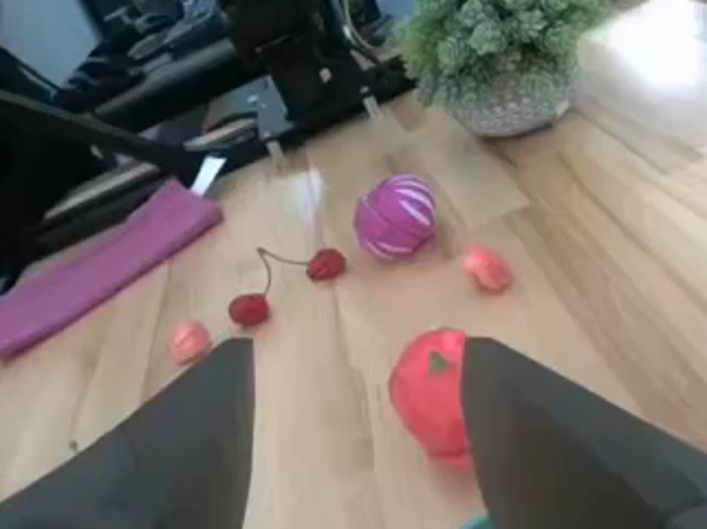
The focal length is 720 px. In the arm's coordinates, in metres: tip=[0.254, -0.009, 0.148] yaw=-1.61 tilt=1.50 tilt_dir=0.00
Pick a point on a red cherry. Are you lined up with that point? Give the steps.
Red cherry: at (249, 309)
Spot straight below the gripper: below the image
Error right in the image ≈ -0.117 m
Error up in the image ≈ 0.309 m
Image right, in the arm's axes = (cos(yaw), sin(yaw)) = (cos(-1.61), sin(-1.61)) = (-0.039, -0.999)
Image up, in the arm's axes = (-sin(yaw), cos(yaw)) = (0.999, -0.039)
Move = error right * image right + error up * image up = -0.117 * (-0.039, -0.999) + 0.309 * (0.999, -0.039) = (0.313, 0.105) m
Goal = tip + move = (0.254, -0.009) + (0.313, 0.105) = (0.567, 0.096) m
Distance to move = sqrt(0.313^2 + 0.105^2) = 0.330 m
Lined up (within 0.02 m)? 0.330 >= 0.02, so no
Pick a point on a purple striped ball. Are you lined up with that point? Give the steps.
Purple striped ball: at (397, 212)
Spot straight below the gripper: below the image
Error right in the image ≈ -0.005 m
Error up in the image ≈ 0.315 m
Image right, in the arm's axes = (cos(yaw), sin(yaw)) = (cos(-1.61), sin(-1.61)) = (-0.039, -0.999)
Image up, in the arm's axes = (-sin(yaw), cos(yaw)) = (0.999, -0.039)
Move = error right * image right + error up * image up = -0.005 * (-0.039, -0.999) + 0.315 * (0.999, -0.039) = (0.315, -0.007) m
Goal = tip + move = (0.254, -0.009) + (0.315, -0.007) = (0.569, -0.016) m
Distance to move = sqrt(0.315^2 + (-0.007)^2) = 0.315 m
Lined up (within 0.02 m)? 0.315 >= 0.02, so no
